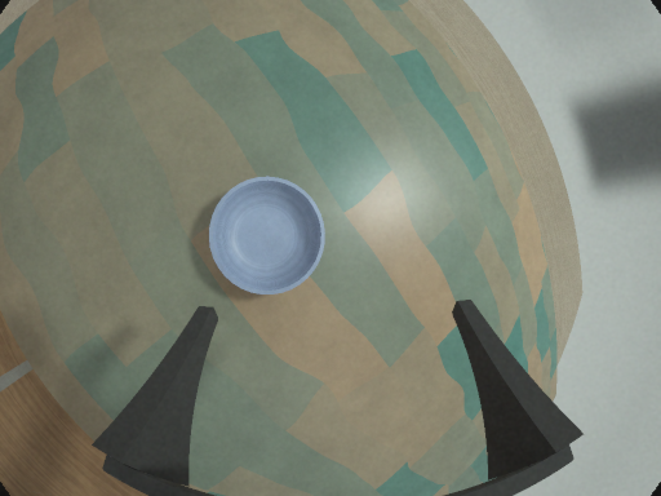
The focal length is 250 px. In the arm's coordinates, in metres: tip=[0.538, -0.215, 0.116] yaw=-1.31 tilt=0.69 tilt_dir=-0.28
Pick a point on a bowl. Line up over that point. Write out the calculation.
Bowl: at (266, 235)
Spot straight below the gripper: (288, 287)
Offset right in the image ≈ -0.013 m
Offset up in the image ≈ 0.038 m
Image right, in the arm's axes = (cos(yaw), sin(yaw)) = (cos(-1.31), sin(-1.31)) = (0.258, -0.966)
Image up, in the arm's axes = (-sin(yaw), cos(yaw)) = (0.966, 0.258)
Move = offset right * image right + offset up * image up = -0.013 * (0.258, -0.966) + 0.038 * (0.966, 0.258) = (0.033, 0.022) m
New position = tip + move = (0.538, -0.215) + (0.033, 0.022) = (0.571, -0.193) m
Length of the move = sqrt(0.033^2 + 0.022^2) = 0.040 m
Lined up before moving (within 0.02 m)? 0.040 >= 0.02, so no
